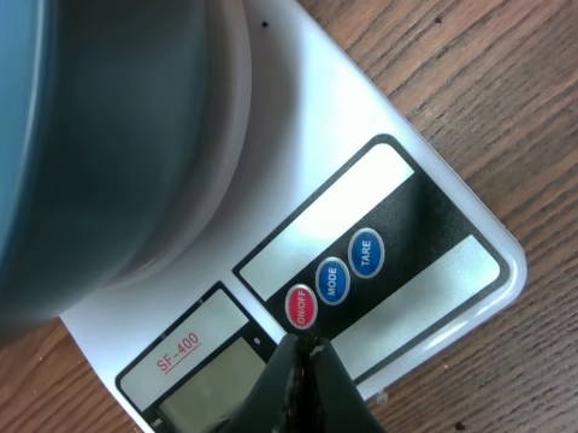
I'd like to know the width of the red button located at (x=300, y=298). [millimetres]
10 millimetres or so.

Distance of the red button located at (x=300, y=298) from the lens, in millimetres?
Somewhere near 129 millimetres.

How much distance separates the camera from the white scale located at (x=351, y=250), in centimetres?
It's about 12.2 centimetres away.

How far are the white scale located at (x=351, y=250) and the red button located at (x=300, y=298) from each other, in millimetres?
They're about 24 millimetres apart.

